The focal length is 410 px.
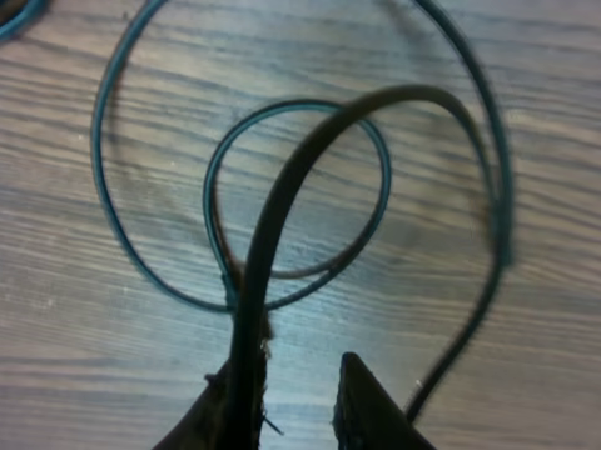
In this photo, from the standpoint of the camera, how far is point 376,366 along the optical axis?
0.21 meters

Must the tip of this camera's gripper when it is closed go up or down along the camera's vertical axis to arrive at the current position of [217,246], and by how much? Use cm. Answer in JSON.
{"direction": "up", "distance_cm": 2.4}

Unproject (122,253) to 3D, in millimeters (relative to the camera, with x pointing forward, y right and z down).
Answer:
(196, -86, 14)

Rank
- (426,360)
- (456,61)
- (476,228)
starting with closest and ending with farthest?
1. (456,61)
2. (476,228)
3. (426,360)

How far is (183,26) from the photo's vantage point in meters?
0.15

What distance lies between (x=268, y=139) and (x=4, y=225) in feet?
0.45

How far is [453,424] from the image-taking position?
0.731 ft

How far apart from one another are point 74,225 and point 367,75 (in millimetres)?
149

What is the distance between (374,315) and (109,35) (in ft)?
0.55

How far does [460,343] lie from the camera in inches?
7.96

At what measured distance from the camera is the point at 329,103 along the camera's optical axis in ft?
0.53

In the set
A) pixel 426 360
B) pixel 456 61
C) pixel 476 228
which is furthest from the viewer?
pixel 426 360

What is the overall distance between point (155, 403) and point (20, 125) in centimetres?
16.1

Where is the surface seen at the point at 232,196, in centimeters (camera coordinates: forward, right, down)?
(18.1, -3.0, -1.3)

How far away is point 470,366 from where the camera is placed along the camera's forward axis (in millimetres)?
207

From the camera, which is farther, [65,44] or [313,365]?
[313,365]

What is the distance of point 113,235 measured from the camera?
19.3 cm

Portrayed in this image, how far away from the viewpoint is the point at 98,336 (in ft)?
0.71

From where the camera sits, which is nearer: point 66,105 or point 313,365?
point 66,105

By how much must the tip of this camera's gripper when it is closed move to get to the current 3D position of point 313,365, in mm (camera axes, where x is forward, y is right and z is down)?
(119, 6, 40)

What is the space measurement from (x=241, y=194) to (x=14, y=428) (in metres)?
0.21

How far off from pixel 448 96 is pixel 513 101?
25mm

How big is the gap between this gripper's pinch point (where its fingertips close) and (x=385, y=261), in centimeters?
10.2

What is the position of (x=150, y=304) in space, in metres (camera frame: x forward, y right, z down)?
(0.207, -0.076, 0.040)

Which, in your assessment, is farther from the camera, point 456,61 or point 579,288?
point 579,288

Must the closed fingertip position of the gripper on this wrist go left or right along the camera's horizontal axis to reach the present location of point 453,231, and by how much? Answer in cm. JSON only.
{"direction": "right", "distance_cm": 6.7}

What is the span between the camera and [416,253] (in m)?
0.18
